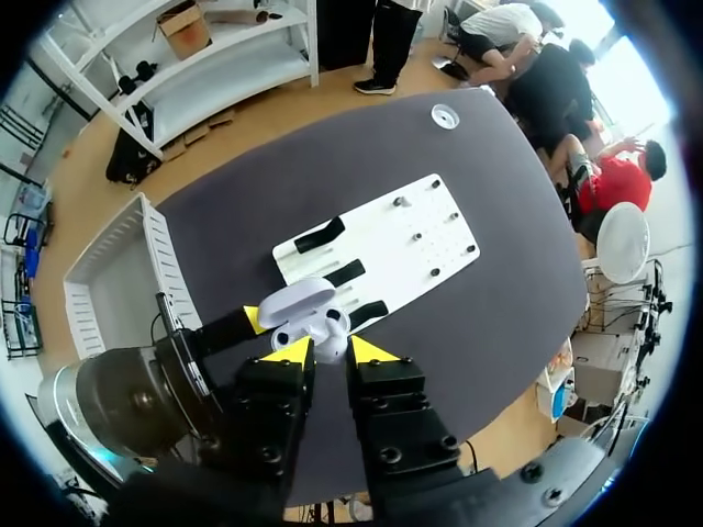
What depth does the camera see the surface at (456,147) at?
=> 14.8 inches
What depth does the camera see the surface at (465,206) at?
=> 14.0 inches
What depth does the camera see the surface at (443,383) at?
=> 12.2 inches
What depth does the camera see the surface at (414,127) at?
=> 14.8 inches
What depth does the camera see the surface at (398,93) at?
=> 49.1 inches
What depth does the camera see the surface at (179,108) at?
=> 39.9 inches
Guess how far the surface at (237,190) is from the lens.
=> 13.4 inches
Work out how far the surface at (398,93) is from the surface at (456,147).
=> 49.4 inches
